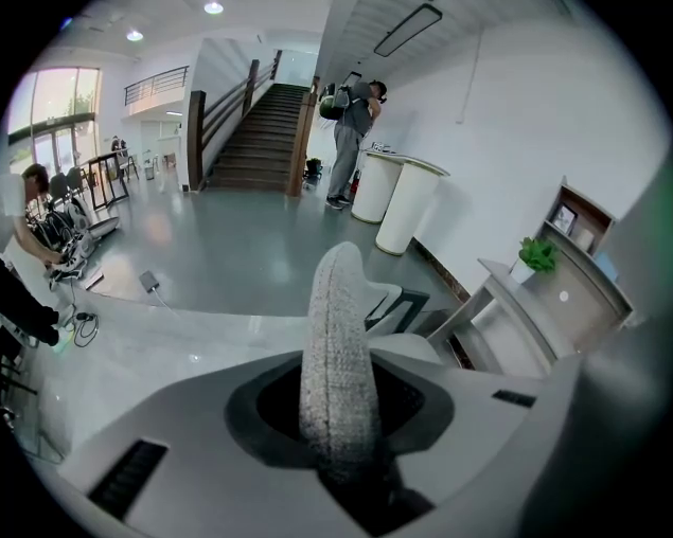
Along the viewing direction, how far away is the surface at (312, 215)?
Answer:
1589 millimetres.
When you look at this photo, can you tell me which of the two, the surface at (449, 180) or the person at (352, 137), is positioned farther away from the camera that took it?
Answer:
The person at (352, 137).
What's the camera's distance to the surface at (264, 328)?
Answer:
663 millimetres.
